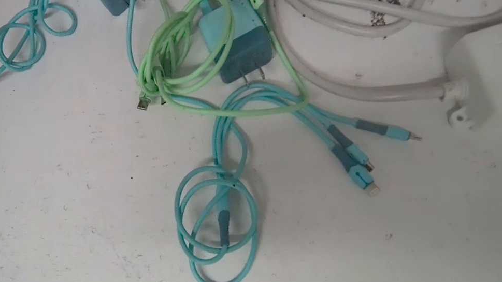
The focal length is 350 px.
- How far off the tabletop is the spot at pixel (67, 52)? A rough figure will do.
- 0.00 m
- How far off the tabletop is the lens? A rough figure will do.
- 0.24 m
